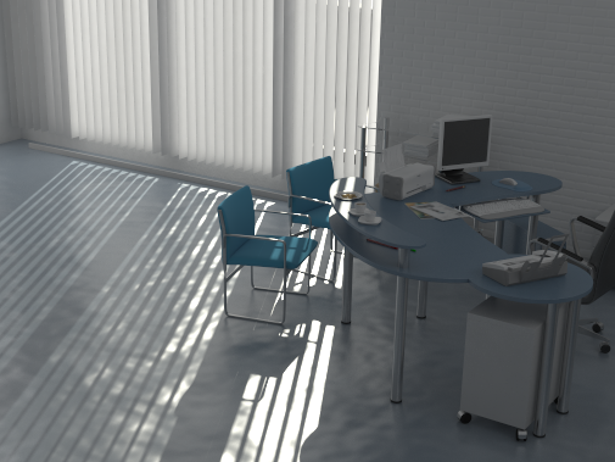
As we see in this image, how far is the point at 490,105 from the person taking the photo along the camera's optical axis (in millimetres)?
7862

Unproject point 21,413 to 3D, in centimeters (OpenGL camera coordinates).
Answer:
(-146, -93, -546)

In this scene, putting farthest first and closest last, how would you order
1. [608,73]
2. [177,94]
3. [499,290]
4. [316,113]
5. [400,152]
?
1. [177,94]
2. [316,113]
3. [608,73]
4. [400,152]
5. [499,290]

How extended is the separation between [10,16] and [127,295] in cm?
453

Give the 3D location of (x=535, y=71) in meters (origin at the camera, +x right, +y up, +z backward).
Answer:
(1.59, 1.11, -7.61)

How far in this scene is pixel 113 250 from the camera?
7808mm

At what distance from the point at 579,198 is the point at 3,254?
412 cm

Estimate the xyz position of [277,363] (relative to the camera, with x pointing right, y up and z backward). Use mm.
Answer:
(-172, -751, -6080)

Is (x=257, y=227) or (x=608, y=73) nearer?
(x=608, y=73)

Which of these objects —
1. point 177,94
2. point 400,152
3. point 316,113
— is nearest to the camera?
point 400,152

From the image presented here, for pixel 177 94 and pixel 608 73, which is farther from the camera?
pixel 177 94

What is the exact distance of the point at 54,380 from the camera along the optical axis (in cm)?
582

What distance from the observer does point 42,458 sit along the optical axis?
5049 millimetres

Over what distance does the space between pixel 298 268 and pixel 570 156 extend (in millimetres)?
2065

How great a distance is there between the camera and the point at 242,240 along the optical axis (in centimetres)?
684

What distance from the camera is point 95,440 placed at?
5.22m

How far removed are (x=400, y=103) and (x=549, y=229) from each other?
5.69 ft

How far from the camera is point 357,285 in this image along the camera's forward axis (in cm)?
724

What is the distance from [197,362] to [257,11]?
375 cm

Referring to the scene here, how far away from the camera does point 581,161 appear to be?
7.60 meters

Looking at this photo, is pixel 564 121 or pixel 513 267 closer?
pixel 513 267

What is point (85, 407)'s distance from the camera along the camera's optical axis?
18.2ft

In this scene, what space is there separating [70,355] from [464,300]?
256 cm
